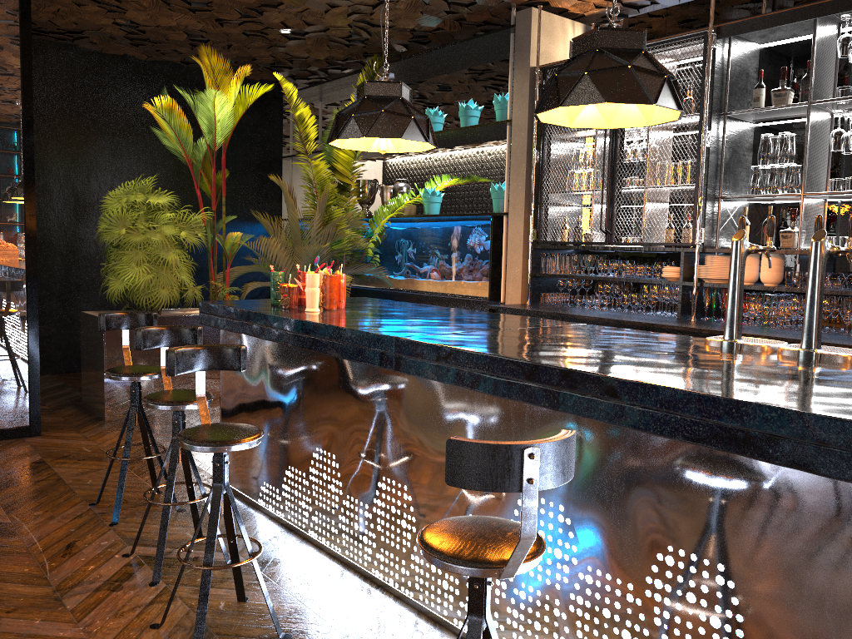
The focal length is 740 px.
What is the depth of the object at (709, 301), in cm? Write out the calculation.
Endpoints: (707, 287), (707, 318)
Physical size ≈ 22.5 cm
Size in pixels = 318 - 287 = 31 px
Distance from the camera = focal length × physical size / size in pixels = 740 × 22.5 / 31 = 537.1 cm
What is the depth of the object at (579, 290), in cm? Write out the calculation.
Endpoints: (579, 279), (578, 306)
Physical size ≈ 23.1 cm
Size in pixels = √((579 - 578)² + (306 - 279)²) = 27 px
Distance from the camera = focal length × physical size / size in pixels = 740 × 23.1 / 27 = 633.1 cm
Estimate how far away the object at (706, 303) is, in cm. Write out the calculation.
Endpoints: (706, 287), (706, 318)
Physical size ≈ 21.8 cm
Size in pixels = 318 - 287 = 31 px
Distance from the camera = focal length × physical size / size in pixels = 740 × 21.8 / 31 = 520.4 cm
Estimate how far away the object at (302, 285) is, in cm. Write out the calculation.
Endpoints: (299, 266), (298, 305)
Physical size ≈ 22.7 cm
Size in pixels = √((299 - 298)² + (305 - 266)²) = 39 px
Distance from the camera = focal length × physical size / size in pixels = 740 × 22.7 / 39 = 430.7 cm
